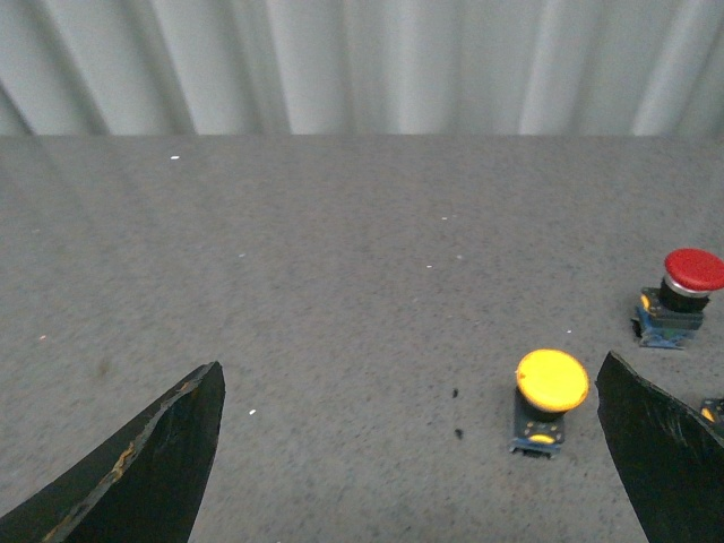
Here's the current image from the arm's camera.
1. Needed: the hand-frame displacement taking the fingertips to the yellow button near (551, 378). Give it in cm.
right by 9.7 centimetres, down by 10.4 centimetres, forward by 11.1 centimetres
